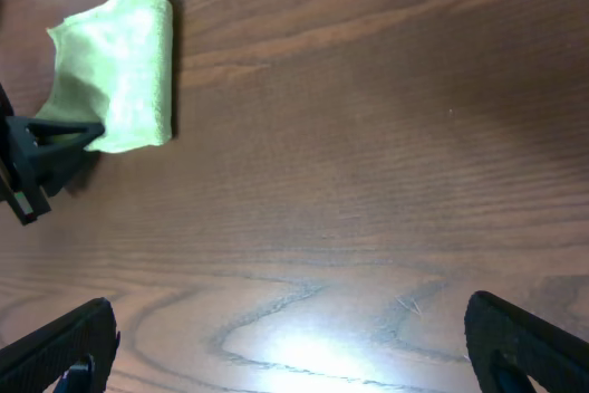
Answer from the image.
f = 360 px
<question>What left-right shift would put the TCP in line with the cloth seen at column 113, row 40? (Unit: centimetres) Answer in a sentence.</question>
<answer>The TCP must translate sideways to align with the cloth seen at column 113, row 40, by 16.5 cm to the left.</answer>
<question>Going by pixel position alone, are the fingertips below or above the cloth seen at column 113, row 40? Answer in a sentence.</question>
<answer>The fingertips appear below the cloth seen at column 113, row 40 in the photo.</answer>
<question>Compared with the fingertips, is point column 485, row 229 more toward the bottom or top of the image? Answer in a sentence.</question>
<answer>Point column 485, row 229 is nearer the top of the image than the fingertips.</answer>
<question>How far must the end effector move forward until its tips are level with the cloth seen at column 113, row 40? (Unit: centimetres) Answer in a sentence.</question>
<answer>The remaining forward travel before the fingers are even with the cloth seen at column 113, row 40 is 30.2 cm.</answer>
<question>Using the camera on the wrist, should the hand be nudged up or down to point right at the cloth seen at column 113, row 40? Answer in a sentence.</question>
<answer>In the camera picture, the jaws need to travel toward the cloth seen at column 113, row 40 by going up.</answer>
